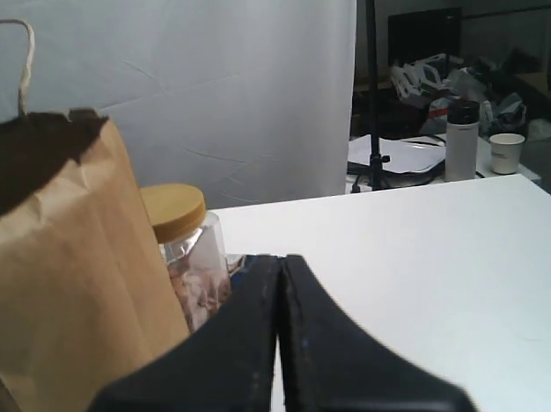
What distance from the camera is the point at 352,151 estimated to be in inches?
37.93

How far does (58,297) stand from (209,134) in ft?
2.21

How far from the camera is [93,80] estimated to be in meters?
0.76

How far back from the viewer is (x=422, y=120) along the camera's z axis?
6.018 ft

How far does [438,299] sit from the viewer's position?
456 millimetres

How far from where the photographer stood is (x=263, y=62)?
74.9 cm

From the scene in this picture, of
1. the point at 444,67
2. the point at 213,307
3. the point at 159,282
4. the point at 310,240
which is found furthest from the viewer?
the point at 444,67

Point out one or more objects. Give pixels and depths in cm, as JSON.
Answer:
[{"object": "wooden-lidded jar", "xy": [187, 257], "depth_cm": 36.1}]

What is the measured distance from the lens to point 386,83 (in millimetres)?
2049

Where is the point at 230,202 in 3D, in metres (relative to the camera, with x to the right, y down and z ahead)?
(-0.091, -0.007, 0.865)

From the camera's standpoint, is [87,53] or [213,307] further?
[87,53]

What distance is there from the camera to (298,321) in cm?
8.2

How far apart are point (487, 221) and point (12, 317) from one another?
569 mm

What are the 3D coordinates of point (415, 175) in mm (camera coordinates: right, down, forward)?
(282, -63, 881)

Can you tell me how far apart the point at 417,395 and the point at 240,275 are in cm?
44.2

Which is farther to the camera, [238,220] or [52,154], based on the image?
[238,220]

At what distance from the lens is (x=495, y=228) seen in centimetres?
56.1

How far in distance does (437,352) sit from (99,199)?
13.11 inches
